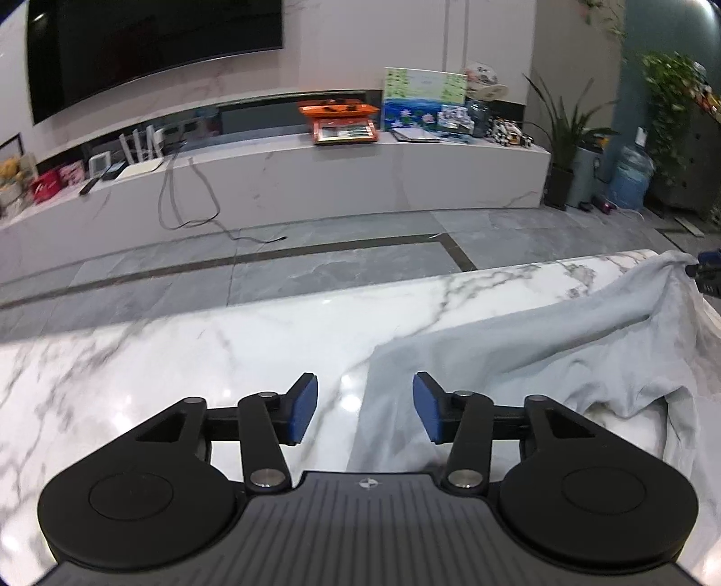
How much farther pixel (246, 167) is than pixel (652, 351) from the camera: 84.8 centimetres.
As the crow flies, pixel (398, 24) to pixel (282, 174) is 82.0 centimetres.
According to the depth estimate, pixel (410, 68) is 116.2 centimetres from the camera.
